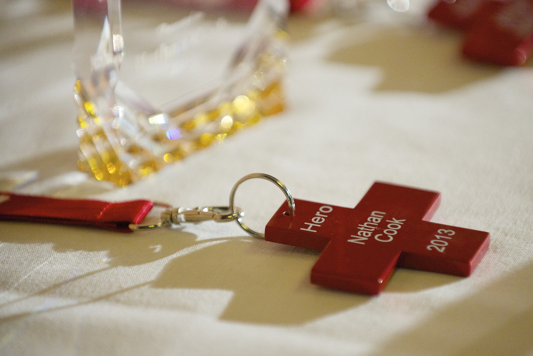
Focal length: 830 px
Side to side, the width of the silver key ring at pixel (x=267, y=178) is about 23 mm.
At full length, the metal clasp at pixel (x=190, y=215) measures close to 41 mm.
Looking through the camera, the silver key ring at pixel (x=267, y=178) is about 287 mm away.
